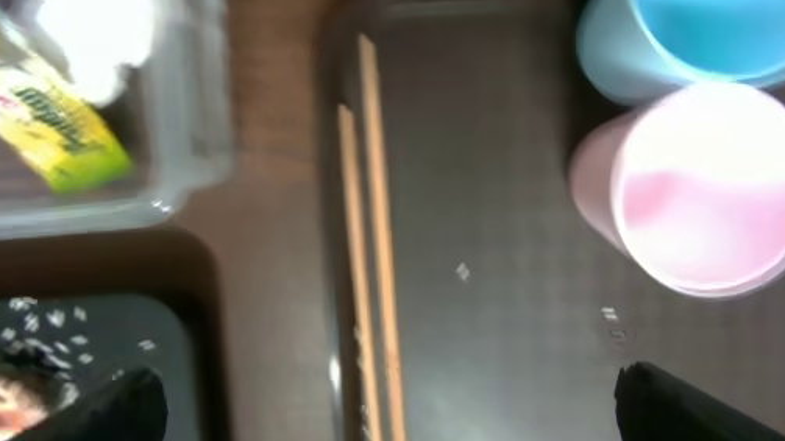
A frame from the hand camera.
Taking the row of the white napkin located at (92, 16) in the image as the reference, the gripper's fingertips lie below it.
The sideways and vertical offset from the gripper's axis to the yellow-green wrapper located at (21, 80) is 17.0 cm left and 2.5 cm up.
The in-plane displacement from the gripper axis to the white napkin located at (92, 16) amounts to 14.7 cm left and 5.0 cm up.
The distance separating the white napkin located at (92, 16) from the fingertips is 24.8 cm.
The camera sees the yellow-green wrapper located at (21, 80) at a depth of 23.1 cm.
